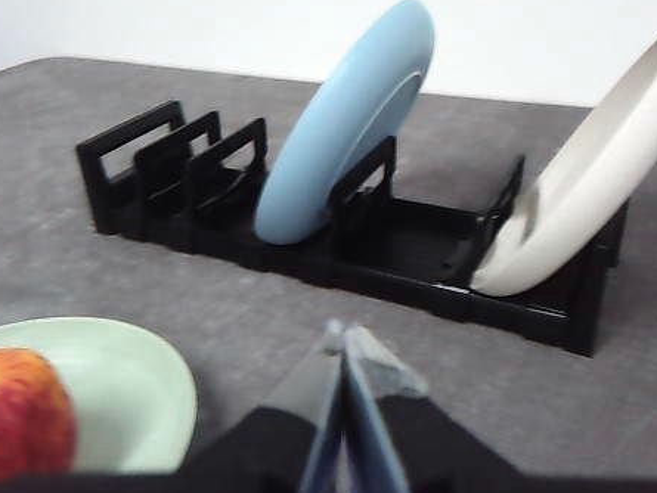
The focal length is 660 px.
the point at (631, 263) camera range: 47.7 cm
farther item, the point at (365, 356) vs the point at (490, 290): the point at (490, 290)
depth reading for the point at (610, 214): 33.7 cm
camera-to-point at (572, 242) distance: 34.7 cm
